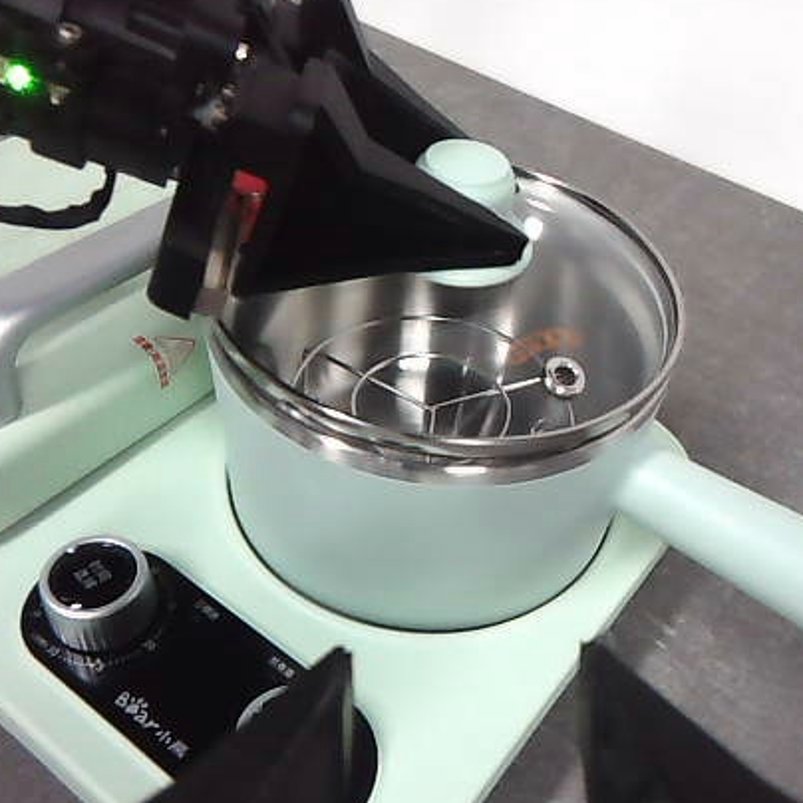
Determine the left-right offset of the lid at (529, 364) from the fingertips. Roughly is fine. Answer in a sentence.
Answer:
Lining my fingers up with the lid at (529, 364) takes a sideways move of 24 mm to the right.
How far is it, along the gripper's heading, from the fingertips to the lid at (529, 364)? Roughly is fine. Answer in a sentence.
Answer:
Looking down the gripper's axis, the fingertips are behind the lid at (529, 364) by 210 mm.
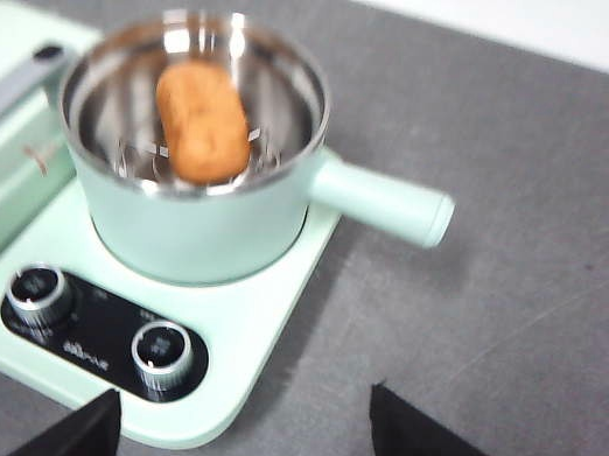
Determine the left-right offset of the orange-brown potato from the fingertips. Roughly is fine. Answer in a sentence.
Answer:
Lining my fingers up with the orange-brown potato takes a sideways move of 24 mm to the left.
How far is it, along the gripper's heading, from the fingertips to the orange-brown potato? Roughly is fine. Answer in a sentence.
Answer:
Looking down the gripper's axis, the fingertips are behind the orange-brown potato by 214 mm.
